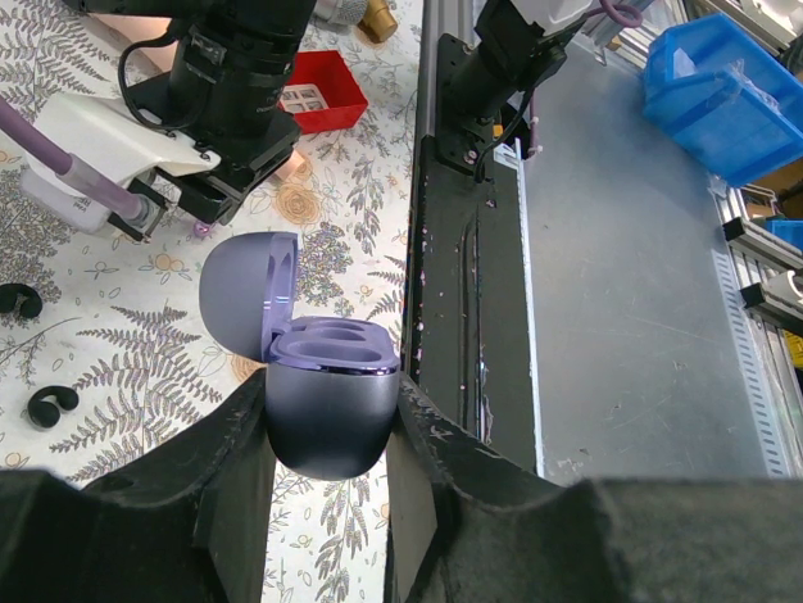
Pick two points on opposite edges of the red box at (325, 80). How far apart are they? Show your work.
True size ≈ 7.7 cm
Opposite edges: (321, 51), (333, 130)
Size in pixels = √((333 - 321)² + (130 - 51)²) = 80 px
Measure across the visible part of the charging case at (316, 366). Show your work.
True size ≈ 5.5 cm
Opposite edges: (245, 235), (371, 466)
Size in pixels = √((371 - 245)² + (466 - 235)²) = 263 px
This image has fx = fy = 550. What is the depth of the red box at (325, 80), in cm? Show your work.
Depth = focal length × true size / size in pixels = 550 × 7.7 / 80 = 52.9 cm
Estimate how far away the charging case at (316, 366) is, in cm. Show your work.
Depth = focal length × true size / size in pixels = 550 × 5.5 / 263 = 11.5 cm
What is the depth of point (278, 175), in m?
0.454
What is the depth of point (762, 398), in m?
0.664
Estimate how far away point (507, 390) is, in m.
0.482
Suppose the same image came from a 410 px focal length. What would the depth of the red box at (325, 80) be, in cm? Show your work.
Depth = focal length × true size / size in pixels = 410 × 7.7 / 80 = 39.5 cm
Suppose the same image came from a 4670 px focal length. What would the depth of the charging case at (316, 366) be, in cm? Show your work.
Depth = focal length × true size / size in pixels = 4670 × 5.5 / 263 = 97.7 cm
